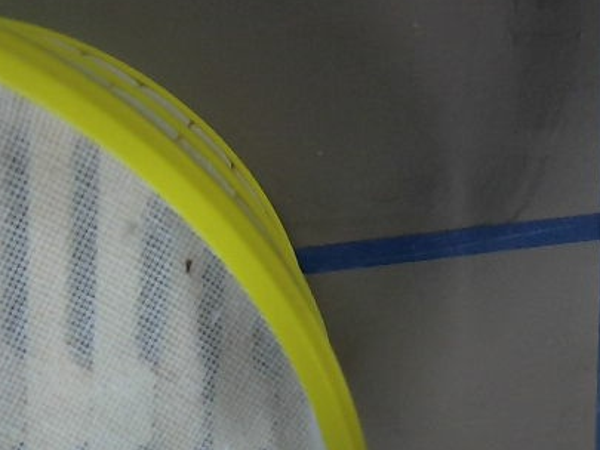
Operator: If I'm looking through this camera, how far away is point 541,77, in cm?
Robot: 24.0 cm.
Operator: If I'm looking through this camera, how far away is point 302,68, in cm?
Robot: 23.0 cm.
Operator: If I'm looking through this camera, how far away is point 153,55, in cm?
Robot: 22.4 cm.
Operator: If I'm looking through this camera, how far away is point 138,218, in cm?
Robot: 14.6 cm.
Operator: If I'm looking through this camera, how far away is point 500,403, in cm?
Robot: 26.2 cm.
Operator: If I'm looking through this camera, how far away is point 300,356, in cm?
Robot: 11.7 cm.
